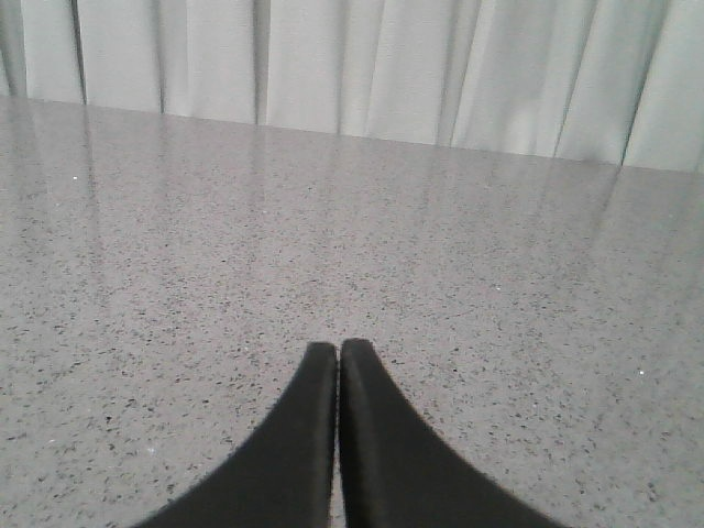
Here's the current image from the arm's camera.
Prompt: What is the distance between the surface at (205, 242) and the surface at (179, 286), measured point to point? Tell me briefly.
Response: roughly 2.6 inches

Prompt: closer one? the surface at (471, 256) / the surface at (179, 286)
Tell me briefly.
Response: The surface at (179, 286), it seems.

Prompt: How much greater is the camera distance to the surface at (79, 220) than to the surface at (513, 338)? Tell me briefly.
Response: 3.8 inches more distance.

